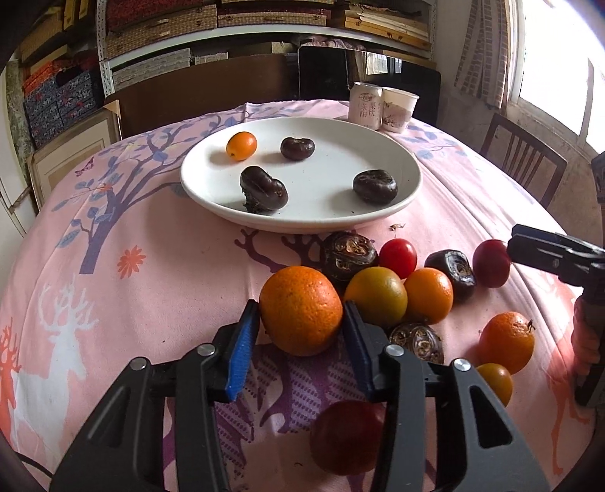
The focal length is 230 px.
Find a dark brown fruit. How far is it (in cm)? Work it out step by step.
Location: (265, 193)
Edge pixels: (259, 167), (268, 211)
Span in the image = sqrt((268 - 259)**2 + (211 - 167)**2) = 45 px
Actual span ~ 3.6 cm
Distance = focal length * actual span / span in the image = 230 * 3.6 / 45 = 18.4 cm
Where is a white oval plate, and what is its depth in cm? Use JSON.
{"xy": [324, 202], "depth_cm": 20.7}
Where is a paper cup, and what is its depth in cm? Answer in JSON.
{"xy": [397, 103], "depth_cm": 33.8}
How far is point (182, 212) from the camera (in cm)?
20.6
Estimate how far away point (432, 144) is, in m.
0.349
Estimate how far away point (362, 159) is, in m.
0.280
